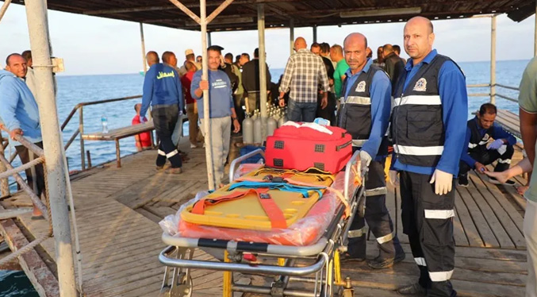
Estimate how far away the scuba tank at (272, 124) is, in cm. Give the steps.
Edge pixels: (271, 116), (271, 135)
Actual size: about 39.0 cm
Size in pixels = 135 - 116 = 19 px
Focal length: about 440 px
Depth = focal length * actual size / size in pixels = 440 * 39.0 / 19 = 903.2 cm
